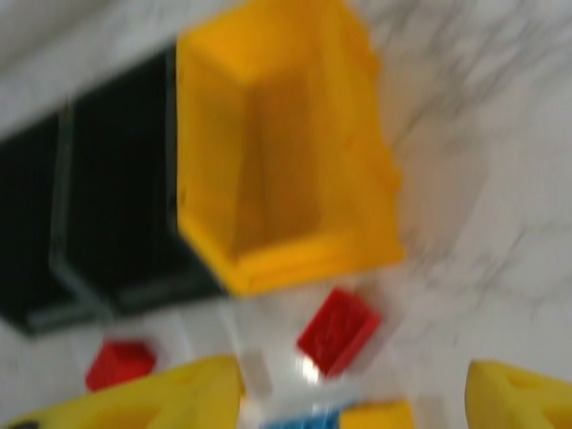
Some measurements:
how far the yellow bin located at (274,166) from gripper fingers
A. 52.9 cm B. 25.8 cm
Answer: B. 25.8 cm
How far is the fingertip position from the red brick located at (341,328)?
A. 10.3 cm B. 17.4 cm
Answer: B. 17.4 cm
